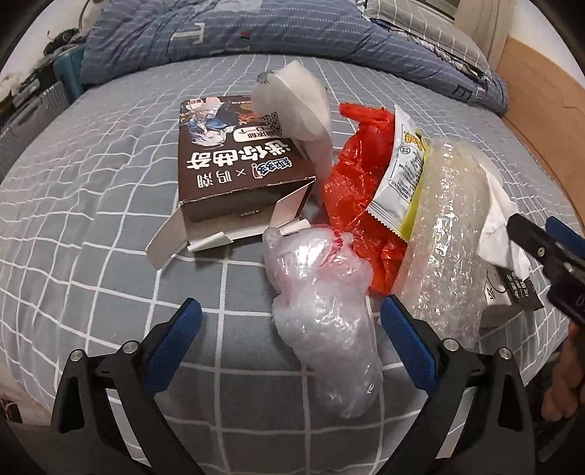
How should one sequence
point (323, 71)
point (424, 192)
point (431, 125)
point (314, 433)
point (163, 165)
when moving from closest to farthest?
1. point (314, 433)
2. point (424, 192)
3. point (163, 165)
4. point (431, 125)
5. point (323, 71)

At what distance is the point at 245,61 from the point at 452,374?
0.76m

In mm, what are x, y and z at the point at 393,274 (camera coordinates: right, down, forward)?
(72, 24, 146)

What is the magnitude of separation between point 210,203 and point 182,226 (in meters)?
0.03

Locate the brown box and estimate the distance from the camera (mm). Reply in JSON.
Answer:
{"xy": [233, 160], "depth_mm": 142}

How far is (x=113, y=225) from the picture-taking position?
0.494ft

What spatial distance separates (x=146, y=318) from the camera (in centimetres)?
11.5

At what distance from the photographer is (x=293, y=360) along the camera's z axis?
11.7 cm

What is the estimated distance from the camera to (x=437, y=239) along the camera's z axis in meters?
0.11

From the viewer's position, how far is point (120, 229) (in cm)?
15.0

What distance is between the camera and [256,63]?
1.608 feet

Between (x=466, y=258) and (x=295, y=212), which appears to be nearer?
(x=466, y=258)

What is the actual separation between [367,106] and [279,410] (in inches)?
17.57

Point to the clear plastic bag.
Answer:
(325, 303)

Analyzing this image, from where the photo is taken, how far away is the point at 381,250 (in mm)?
152

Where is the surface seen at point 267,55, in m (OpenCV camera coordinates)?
(-0.076, -0.615, 0.560)

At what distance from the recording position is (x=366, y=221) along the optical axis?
14.4 cm

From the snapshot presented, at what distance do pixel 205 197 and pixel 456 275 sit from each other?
0.16 m

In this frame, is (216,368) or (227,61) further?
(227,61)
